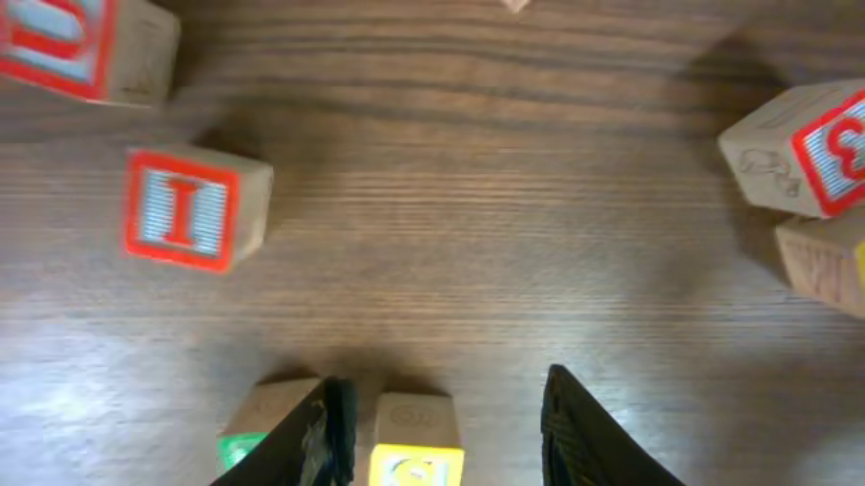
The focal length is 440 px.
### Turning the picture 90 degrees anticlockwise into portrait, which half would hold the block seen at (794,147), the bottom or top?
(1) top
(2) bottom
(1)

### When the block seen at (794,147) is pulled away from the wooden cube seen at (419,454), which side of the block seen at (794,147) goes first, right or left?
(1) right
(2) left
(1)

